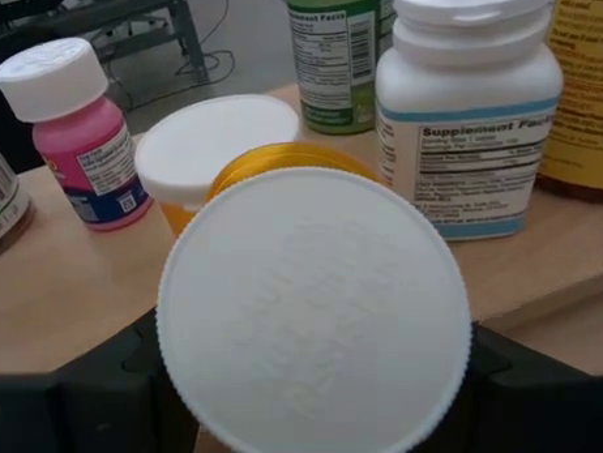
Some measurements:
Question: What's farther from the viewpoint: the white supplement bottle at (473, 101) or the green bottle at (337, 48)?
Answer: The green bottle

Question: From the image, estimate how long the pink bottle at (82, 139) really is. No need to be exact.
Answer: Approximately 0.08 meters

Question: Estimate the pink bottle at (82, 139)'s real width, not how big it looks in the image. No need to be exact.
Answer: Approximately 0.04 meters

